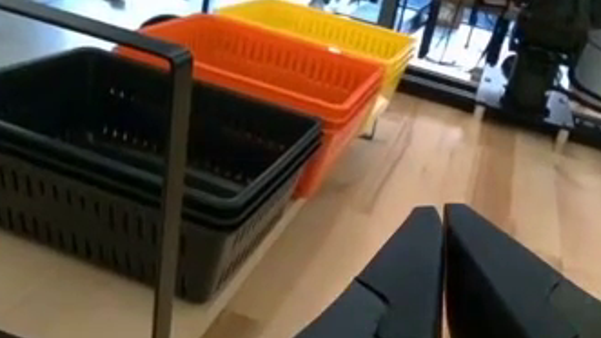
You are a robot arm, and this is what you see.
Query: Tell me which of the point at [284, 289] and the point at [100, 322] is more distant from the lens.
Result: The point at [284, 289].
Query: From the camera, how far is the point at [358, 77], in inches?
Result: 17.1 inches.
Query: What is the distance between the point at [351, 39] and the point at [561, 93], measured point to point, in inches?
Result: 14.0 inches.
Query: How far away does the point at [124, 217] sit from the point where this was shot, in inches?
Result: 10.3 inches.
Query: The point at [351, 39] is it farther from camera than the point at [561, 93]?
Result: No.
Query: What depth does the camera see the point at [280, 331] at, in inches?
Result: 13.4 inches.
